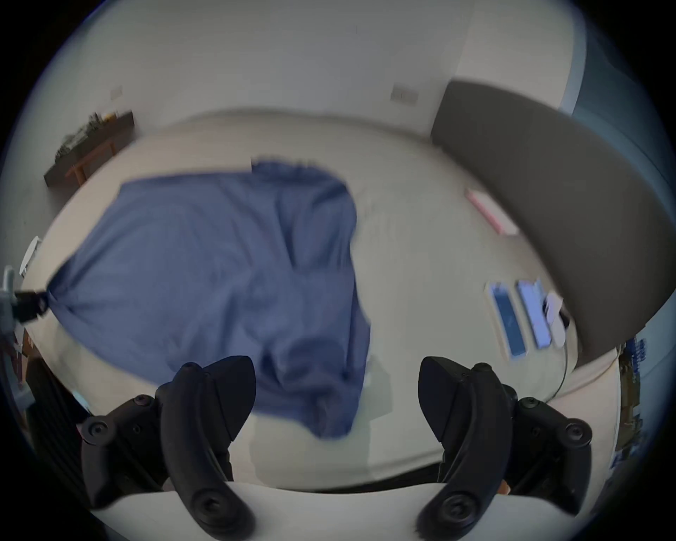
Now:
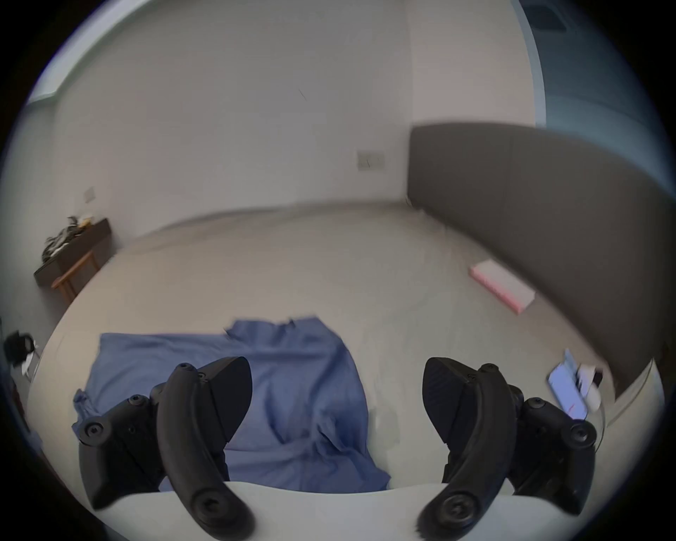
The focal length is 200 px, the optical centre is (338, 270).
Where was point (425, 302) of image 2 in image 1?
[421, 193]
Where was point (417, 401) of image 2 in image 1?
[398, 240]
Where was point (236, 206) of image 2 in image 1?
[267, 106]
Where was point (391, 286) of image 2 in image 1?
[395, 176]
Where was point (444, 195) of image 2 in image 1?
[463, 140]
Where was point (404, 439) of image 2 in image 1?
[382, 260]
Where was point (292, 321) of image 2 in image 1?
[309, 166]
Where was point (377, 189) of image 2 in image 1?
[404, 121]
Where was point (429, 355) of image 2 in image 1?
[414, 219]
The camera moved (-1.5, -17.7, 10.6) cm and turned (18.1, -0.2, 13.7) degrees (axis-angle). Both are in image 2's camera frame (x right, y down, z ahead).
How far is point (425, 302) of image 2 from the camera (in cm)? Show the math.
In image 1: (421, 193)
Lens distortion: too large to triangulate
Depth ≈ 45.4 cm
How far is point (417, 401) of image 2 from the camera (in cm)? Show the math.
In image 1: (398, 240)
Lens distortion: too large to triangulate
Depth ≈ 26.1 cm
